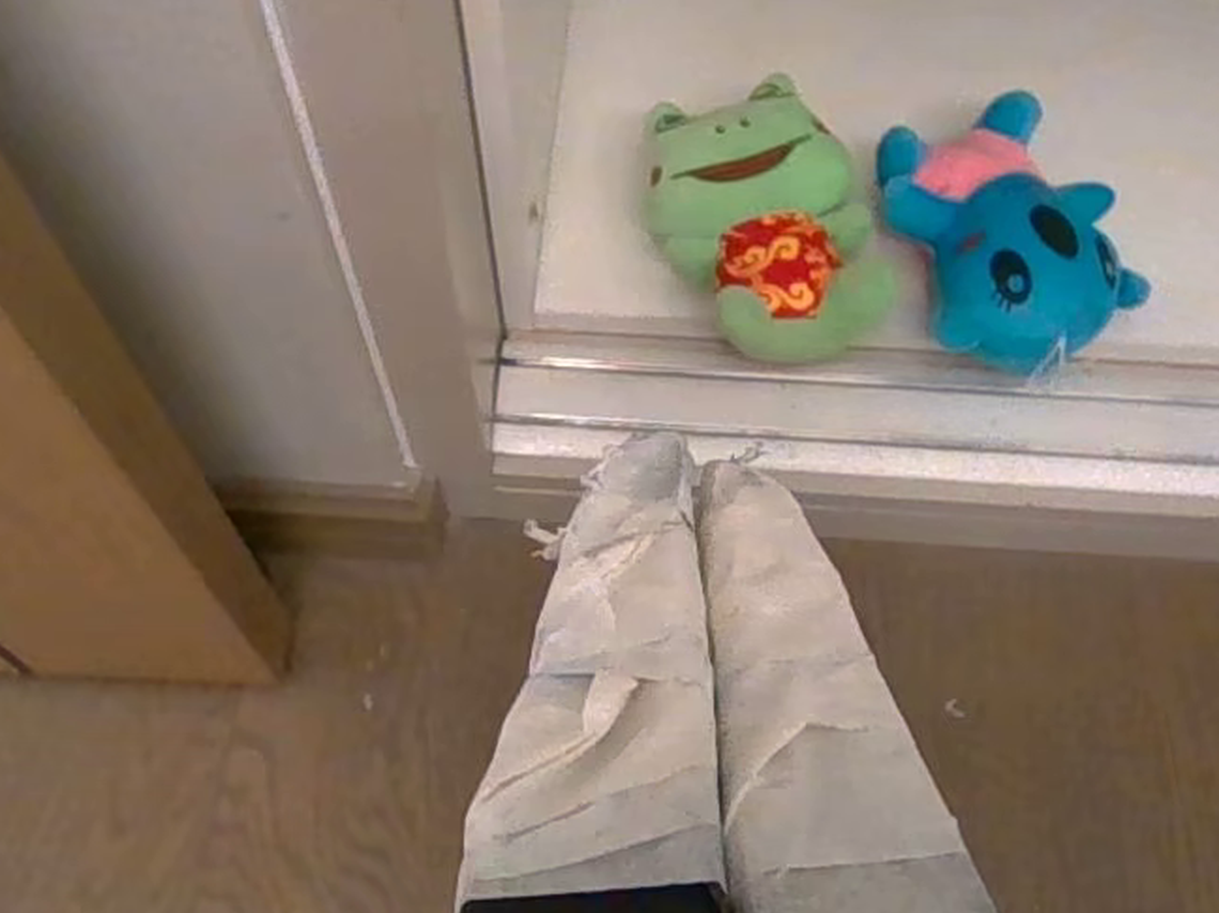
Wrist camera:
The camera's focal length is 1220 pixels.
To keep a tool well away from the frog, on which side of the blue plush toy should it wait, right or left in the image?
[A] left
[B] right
[B] right

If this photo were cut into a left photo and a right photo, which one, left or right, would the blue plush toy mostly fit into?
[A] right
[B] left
[A] right

